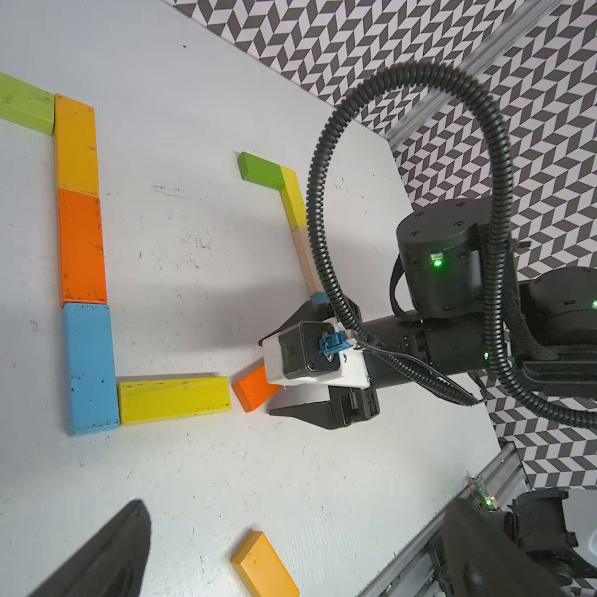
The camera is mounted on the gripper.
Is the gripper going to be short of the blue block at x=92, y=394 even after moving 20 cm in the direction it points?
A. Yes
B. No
B. No

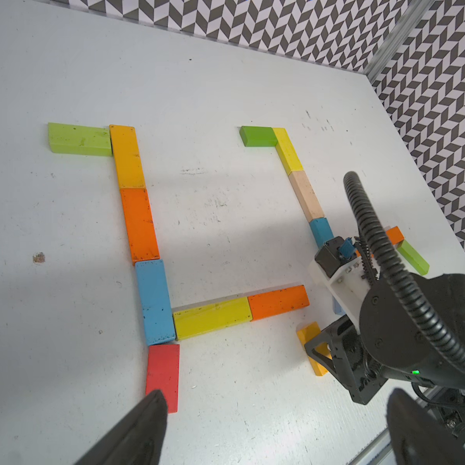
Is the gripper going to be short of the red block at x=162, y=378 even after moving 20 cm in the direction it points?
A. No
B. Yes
A. No

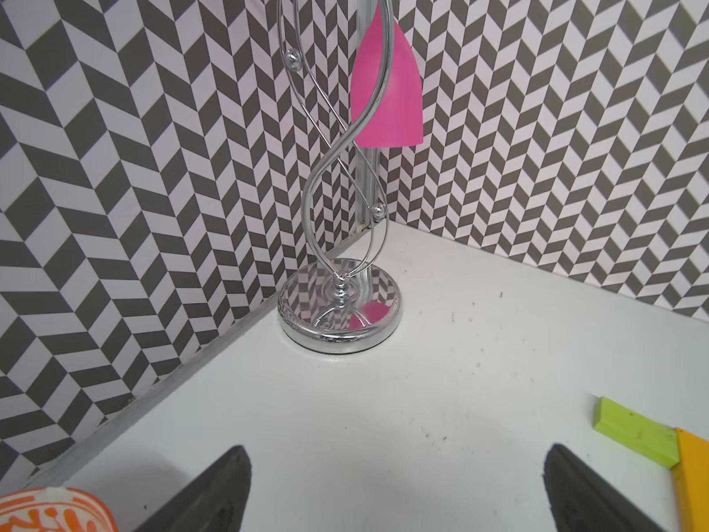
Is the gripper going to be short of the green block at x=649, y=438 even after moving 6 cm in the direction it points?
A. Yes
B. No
A. Yes

